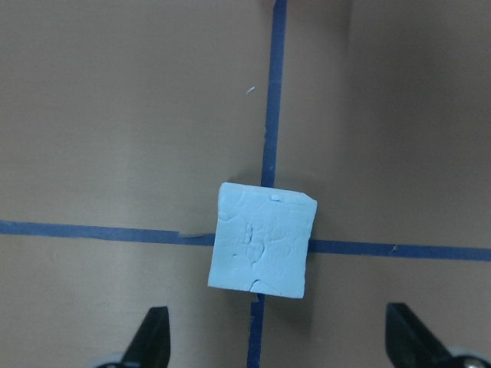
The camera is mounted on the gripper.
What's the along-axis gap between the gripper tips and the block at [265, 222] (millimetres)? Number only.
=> 53
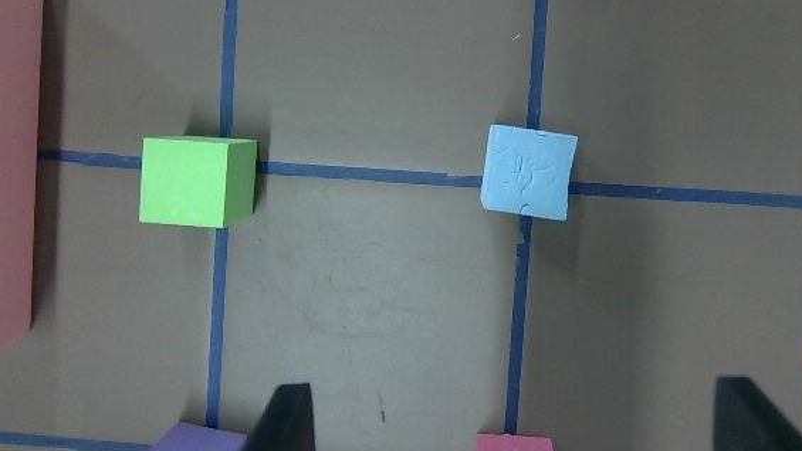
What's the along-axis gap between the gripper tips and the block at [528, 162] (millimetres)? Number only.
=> 299
